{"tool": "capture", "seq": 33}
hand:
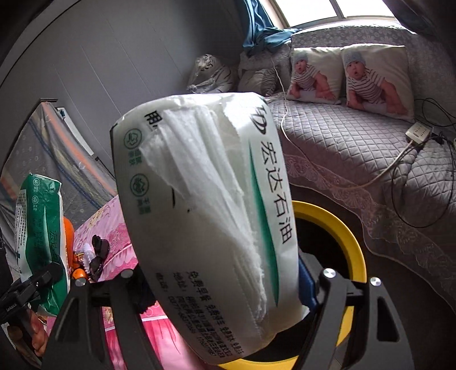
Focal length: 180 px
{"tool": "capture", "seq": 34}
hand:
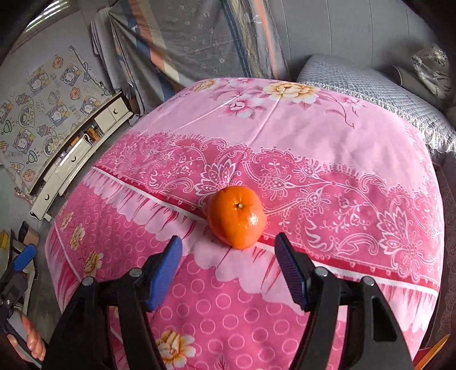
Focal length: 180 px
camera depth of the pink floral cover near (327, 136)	0.230 m
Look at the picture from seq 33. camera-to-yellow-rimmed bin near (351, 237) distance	0.186 m
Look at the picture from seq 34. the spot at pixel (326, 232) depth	0.156 m
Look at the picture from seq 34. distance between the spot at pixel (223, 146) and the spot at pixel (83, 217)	0.293 m
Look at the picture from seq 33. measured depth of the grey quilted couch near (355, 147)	0.424 m
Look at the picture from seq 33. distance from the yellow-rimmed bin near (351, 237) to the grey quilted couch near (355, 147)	0.387 m
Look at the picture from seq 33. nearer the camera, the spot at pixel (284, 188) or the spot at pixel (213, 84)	The spot at pixel (284, 188)
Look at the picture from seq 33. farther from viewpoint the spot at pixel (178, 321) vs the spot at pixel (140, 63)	The spot at pixel (140, 63)
